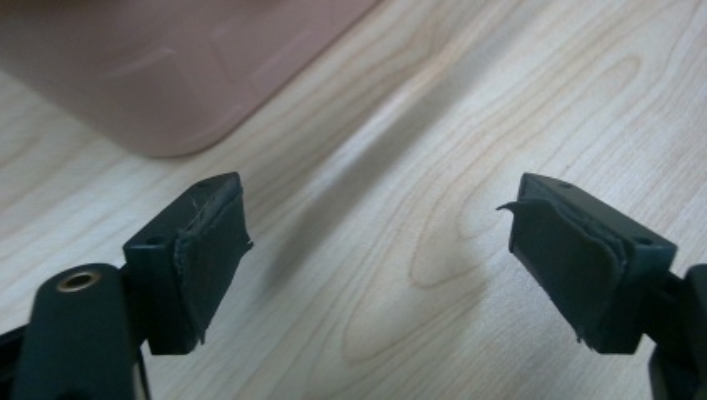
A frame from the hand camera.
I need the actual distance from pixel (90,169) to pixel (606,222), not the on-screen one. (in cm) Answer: 15.2 cm
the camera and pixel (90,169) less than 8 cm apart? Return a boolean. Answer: false
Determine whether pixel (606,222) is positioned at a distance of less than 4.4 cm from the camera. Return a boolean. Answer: false
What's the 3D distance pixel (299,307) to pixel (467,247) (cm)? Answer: 5.7 cm
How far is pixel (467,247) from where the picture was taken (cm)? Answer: 11.7 cm
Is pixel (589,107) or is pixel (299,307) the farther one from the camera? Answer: pixel (589,107)
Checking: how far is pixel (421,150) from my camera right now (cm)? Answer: 12.8 cm
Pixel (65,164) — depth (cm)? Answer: 12.6 cm
